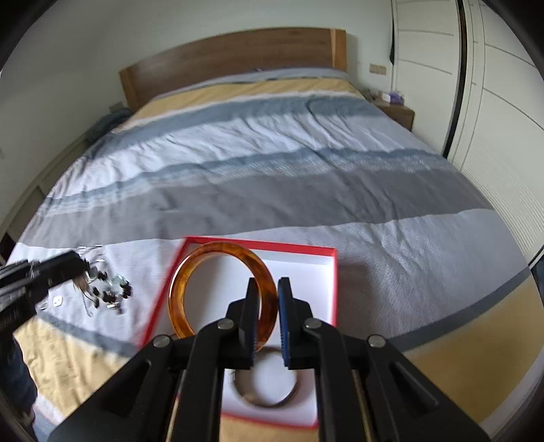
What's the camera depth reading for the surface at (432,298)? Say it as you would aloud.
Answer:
twenty-one centimetres
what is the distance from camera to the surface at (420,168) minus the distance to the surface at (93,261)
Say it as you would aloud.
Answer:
eleven centimetres
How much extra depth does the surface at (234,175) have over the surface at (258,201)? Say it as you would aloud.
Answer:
seven centimetres
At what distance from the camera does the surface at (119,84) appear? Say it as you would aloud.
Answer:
one hundred fifteen centimetres
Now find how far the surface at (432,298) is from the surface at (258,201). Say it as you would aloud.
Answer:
thirty-three centimetres
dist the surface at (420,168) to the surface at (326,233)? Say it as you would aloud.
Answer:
thirty-six centimetres
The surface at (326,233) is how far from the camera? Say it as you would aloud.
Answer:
thirty centimetres
